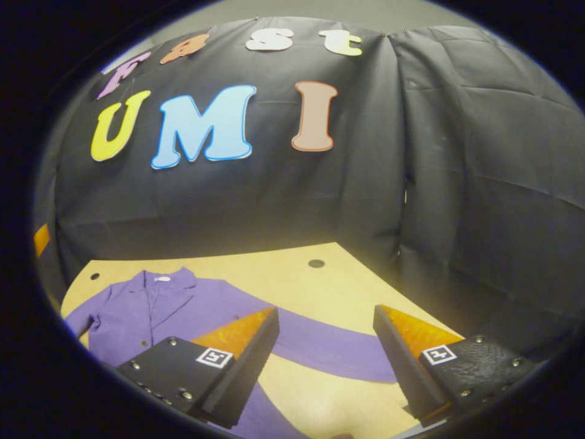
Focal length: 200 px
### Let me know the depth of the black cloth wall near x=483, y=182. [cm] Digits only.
33.7

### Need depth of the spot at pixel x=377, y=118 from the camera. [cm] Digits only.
56.8

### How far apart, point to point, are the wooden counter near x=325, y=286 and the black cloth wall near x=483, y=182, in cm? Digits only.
54.8

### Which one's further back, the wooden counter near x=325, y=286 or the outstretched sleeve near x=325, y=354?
wooden counter

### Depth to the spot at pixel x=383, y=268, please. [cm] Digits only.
81.7

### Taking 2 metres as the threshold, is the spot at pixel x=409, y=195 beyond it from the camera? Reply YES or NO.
NO

